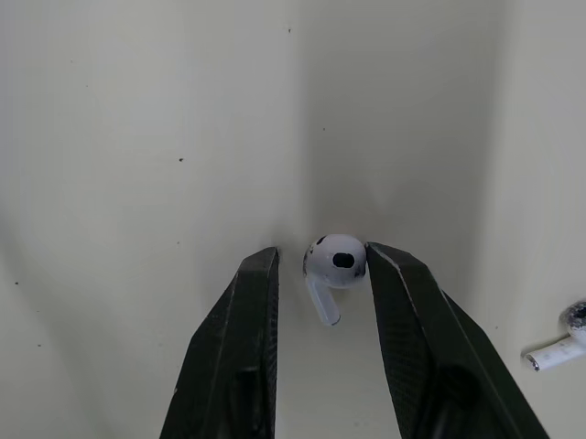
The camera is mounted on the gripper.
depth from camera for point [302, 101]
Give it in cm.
8.9 cm from the camera.
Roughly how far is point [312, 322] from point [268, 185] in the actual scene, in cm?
About 4.2 cm.
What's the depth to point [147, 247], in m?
It's about 0.102 m away.
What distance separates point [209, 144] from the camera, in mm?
It's roughly 92 mm from the lens.
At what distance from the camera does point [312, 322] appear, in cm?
It's roughly 10.5 cm from the lens.
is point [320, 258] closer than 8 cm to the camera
no
